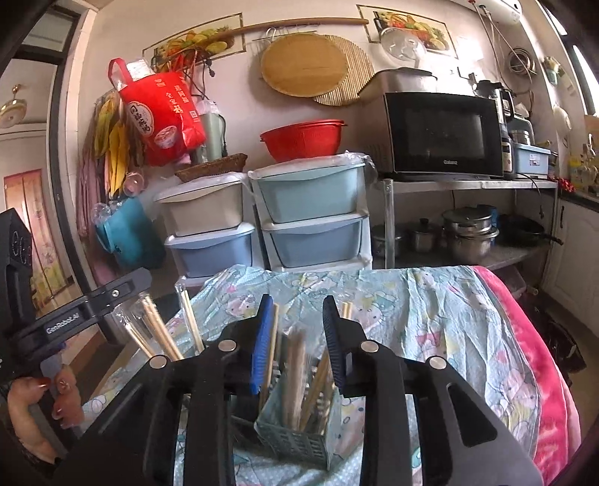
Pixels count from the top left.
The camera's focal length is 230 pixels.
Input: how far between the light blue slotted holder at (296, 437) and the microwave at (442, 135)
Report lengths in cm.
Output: about 75.7 centimeters
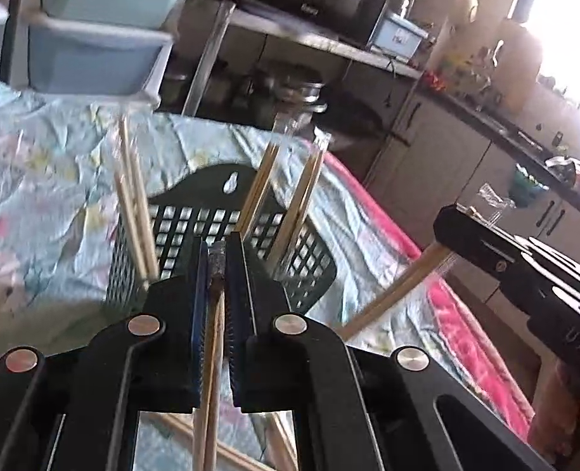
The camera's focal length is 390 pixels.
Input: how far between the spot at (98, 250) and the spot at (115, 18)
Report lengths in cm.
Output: about 48.4 centimeters
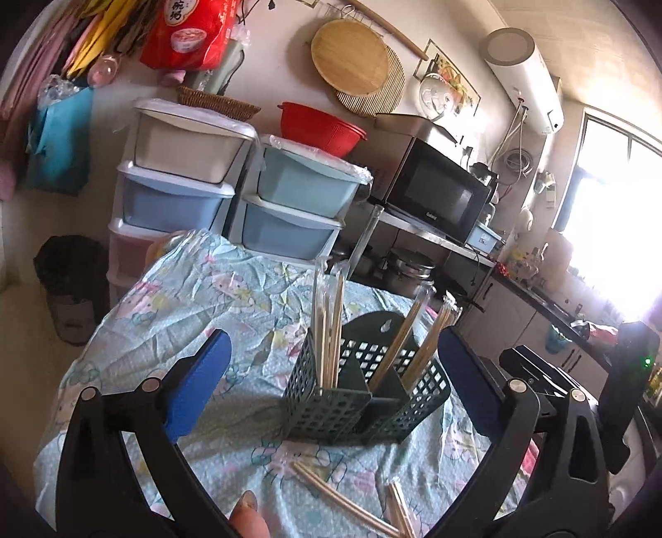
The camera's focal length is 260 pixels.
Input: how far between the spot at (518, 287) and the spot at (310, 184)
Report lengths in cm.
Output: about 146.7 centimeters
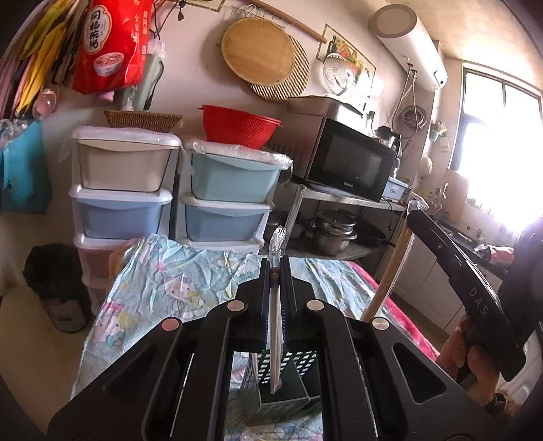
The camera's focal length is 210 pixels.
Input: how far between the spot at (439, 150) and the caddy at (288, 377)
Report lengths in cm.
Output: about 226.4 centimeters
